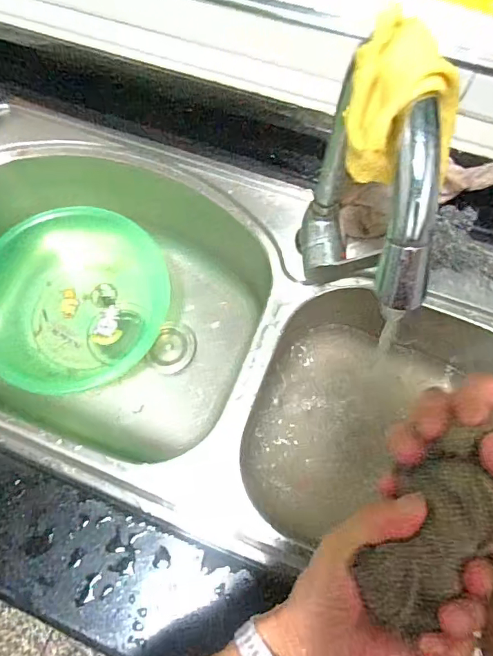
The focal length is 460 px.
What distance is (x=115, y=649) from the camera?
15.92 inches

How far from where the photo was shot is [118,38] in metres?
0.590

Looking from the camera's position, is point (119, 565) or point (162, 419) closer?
point (119, 565)

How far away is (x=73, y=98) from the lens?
0.630 meters

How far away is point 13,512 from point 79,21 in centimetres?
59.1

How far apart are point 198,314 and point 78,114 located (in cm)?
33.8

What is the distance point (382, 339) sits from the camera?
664 millimetres

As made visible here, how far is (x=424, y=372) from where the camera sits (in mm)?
643

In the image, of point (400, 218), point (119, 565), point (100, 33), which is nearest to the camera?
point (400, 218)

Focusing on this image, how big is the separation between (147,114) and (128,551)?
54.6 centimetres

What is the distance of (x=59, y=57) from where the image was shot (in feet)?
1.989

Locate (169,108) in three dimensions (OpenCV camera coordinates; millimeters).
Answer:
(-105, -296, 620)

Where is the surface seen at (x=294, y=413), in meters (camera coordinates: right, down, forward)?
(0.065, 0.117, 0.627)

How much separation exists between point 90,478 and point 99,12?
0.565 meters

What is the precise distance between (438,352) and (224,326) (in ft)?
1.044

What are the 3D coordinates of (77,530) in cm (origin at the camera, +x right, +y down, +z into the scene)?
(-16.6, 20.0, 43.9)

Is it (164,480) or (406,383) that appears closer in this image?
(164,480)

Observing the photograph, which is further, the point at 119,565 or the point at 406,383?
the point at 406,383

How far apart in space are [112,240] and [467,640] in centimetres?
68.5

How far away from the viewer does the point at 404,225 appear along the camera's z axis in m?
0.259

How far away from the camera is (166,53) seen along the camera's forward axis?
59.1 cm

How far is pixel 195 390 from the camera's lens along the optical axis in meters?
0.704

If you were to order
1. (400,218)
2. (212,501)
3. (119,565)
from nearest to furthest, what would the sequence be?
(400,218) → (119,565) → (212,501)
